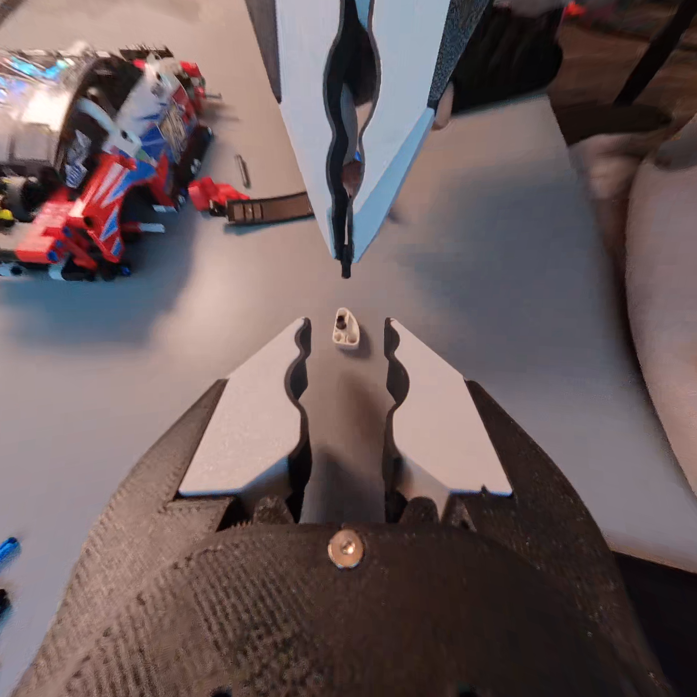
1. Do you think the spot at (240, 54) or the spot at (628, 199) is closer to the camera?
the spot at (628, 199)
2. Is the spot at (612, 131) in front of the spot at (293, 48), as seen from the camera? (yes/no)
no
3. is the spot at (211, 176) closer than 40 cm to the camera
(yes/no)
yes
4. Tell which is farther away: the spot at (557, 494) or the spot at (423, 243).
the spot at (423, 243)
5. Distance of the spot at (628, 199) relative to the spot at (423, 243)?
14.8 cm
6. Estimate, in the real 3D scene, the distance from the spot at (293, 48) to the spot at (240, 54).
28.9 cm
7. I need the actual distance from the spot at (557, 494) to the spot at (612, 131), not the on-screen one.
45.3 cm
